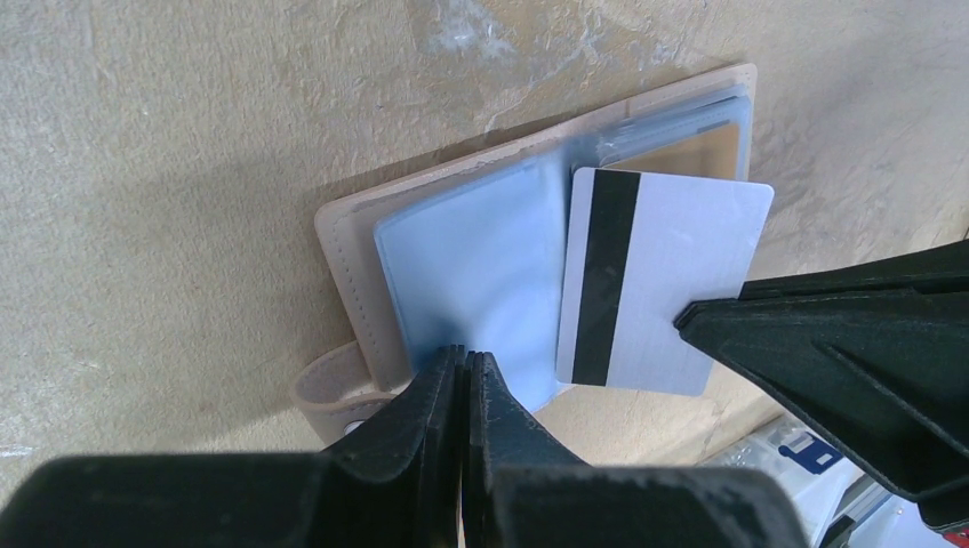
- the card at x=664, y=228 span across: 5.5 cm
